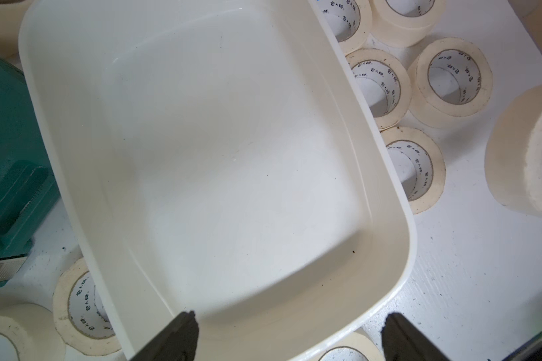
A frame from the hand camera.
wrist-cam gripper alignment to the art tape roll @ [518, 191]: right by 0.212 meters, up by 0.000 meters
fingertip plane to the art tape roll @ [518, 191]: 0.124 meters
